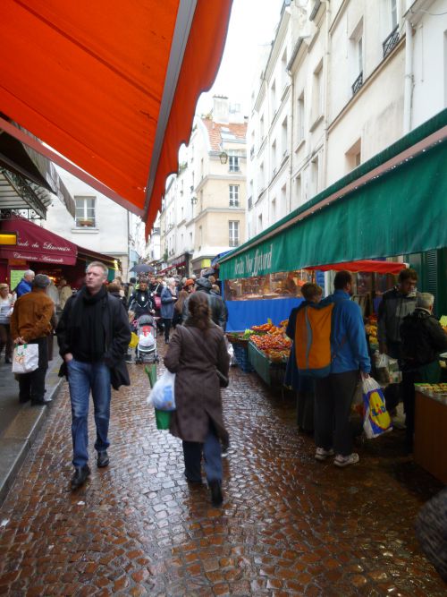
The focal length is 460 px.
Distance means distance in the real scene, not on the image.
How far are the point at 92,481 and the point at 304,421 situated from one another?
255cm

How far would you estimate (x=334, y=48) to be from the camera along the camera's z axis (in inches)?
469

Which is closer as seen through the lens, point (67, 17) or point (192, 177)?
point (67, 17)

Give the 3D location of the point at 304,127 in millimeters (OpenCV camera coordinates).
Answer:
(2672, -5640, 15086)

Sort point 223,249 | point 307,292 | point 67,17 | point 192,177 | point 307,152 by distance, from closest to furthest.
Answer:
point 67,17 → point 307,292 → point 307,152 → point 223,249 → point 192,177

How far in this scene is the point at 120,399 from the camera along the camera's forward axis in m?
7.30

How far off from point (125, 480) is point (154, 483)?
0.94ft

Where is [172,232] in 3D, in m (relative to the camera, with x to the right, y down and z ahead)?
(-5.61, -7.35, 50.72)

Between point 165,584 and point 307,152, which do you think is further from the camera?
point 307,152

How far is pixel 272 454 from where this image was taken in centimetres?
492

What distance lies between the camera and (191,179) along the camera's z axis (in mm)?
41531

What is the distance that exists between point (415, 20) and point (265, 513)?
808cm

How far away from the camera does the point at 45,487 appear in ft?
13.4

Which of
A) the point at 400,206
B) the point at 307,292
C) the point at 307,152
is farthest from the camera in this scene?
the point at 307,152

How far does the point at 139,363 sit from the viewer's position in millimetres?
10453

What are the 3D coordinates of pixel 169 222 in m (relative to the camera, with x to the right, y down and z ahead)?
(-6.34, -8.91, 53.53)

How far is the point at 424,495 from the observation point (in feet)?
13.0

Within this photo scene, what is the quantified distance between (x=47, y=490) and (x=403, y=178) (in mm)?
3794

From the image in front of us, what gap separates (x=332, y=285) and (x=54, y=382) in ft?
24.0

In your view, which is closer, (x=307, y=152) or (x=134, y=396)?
(x=134, y=396)

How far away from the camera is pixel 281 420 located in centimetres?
616

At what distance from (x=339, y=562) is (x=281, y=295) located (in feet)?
27.7

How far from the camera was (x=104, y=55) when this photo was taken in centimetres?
266
